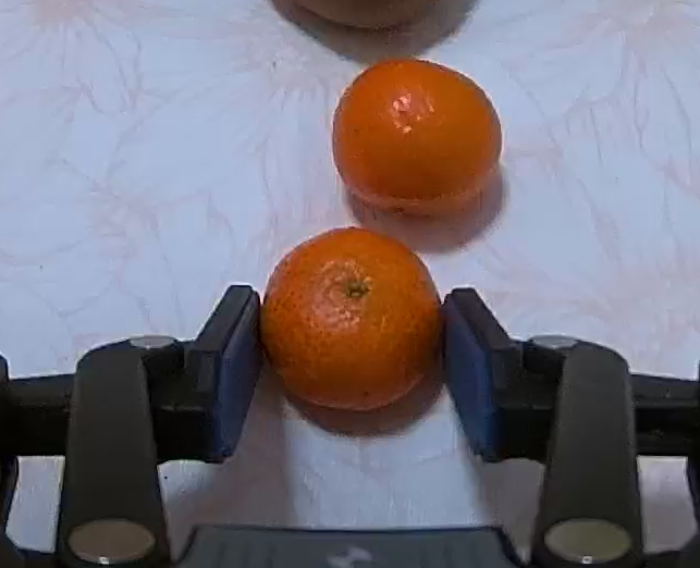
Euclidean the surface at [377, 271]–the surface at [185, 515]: 66 mm
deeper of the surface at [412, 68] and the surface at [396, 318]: the surface at [412, 68]
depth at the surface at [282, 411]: 169 mm
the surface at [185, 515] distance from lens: 158 mm
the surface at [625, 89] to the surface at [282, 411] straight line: 123 mm
